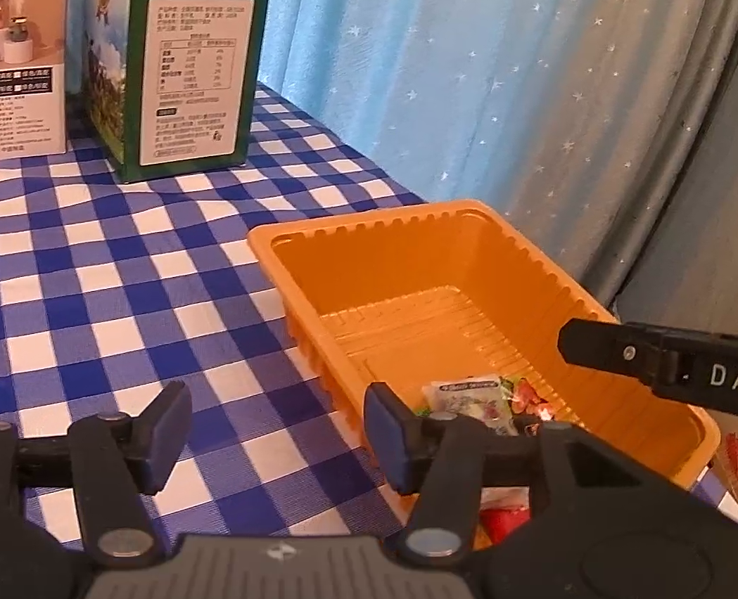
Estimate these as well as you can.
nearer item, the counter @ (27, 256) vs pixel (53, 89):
The counter @ (27, 256).
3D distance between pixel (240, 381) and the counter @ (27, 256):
18 centimetres.
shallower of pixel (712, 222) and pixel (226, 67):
Pixel (226, 67).
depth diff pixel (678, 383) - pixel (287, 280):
-14 centimetres.
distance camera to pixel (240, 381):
30 centimetres.
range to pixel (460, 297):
43 centimetres.
